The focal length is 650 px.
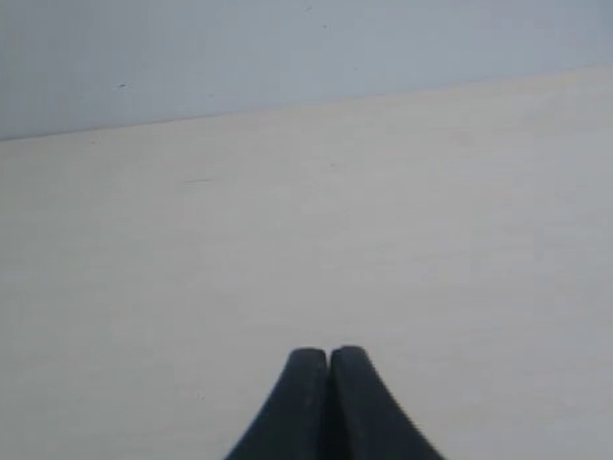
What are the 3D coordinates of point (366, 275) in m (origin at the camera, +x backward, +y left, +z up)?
(-0.424, -0.039, -0.030)

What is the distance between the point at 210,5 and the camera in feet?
1.951

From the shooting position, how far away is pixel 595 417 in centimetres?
31.5

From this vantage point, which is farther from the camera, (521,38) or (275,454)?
(521,38)

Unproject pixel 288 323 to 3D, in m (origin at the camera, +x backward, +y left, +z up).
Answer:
(-0.394, 0.011, -0.056)

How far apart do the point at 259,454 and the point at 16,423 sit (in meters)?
0.315

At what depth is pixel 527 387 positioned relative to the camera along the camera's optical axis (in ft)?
1.096

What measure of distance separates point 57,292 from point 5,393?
0.087m

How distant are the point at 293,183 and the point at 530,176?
0.616 ft

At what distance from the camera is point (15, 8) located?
23.01 inches

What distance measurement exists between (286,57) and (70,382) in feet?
1.242

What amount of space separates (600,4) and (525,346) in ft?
1.378

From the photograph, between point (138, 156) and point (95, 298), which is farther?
point (138, 156)

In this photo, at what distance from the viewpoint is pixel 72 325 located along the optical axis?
41.3 centimetres

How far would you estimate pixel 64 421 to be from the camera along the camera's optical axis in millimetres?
349

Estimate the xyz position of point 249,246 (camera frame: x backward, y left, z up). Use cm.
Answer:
(-46.6, 4.1, -1.2)

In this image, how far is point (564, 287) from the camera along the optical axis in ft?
1.298

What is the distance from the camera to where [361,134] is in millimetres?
600

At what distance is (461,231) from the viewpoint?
1.488 ft

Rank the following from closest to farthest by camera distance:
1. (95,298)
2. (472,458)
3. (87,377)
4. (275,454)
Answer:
(275,454)
(472,458)
(87,377)
(95,298)

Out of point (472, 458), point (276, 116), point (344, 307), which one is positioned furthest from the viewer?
point (276, 116)

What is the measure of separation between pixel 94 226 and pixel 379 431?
1.504 feet

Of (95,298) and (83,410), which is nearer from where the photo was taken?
(83,410)
